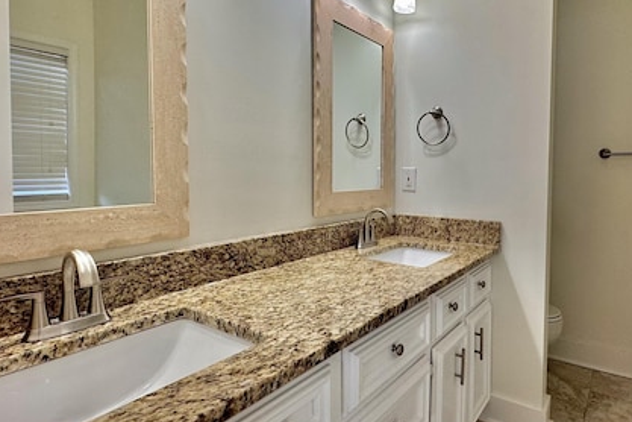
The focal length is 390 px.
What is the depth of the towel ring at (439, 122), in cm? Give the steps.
Edge pixels: (436, 106), (435, 146)
Real size: about 19.3 cm
Apparent size = sqrt((436 - 435)^2 + (146 - 106)^2) = 40 px
Depth = focal length * real size / apparent size = 390 * 19.3 / 40 = 188.2 cm
